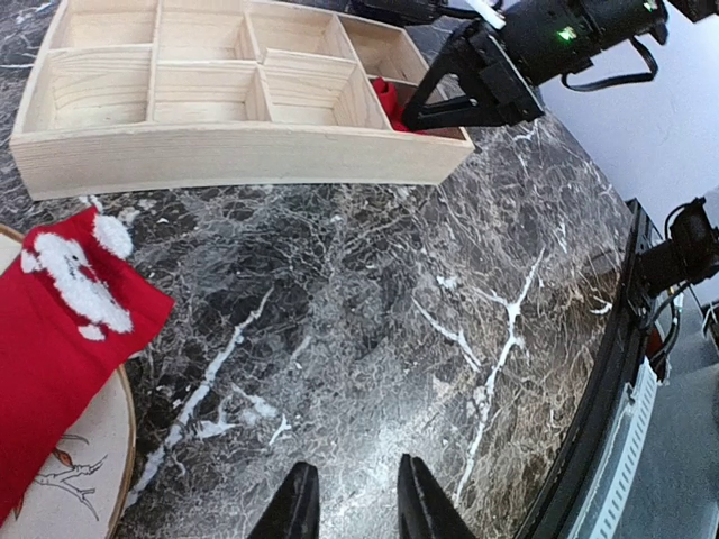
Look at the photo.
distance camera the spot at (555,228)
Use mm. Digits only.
380
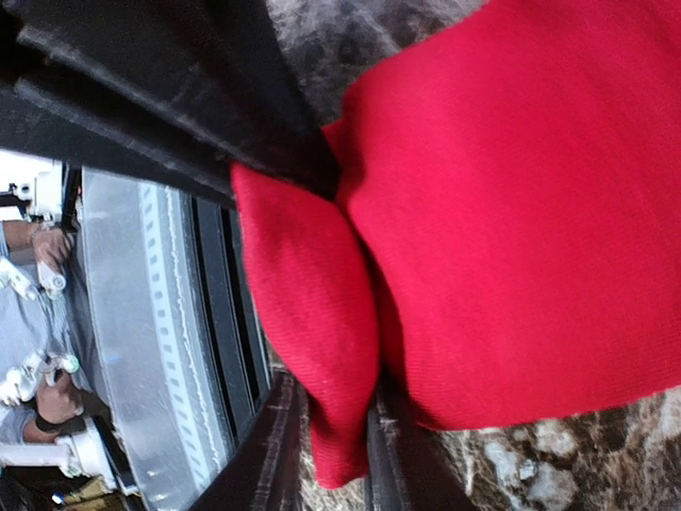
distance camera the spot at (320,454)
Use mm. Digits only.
79
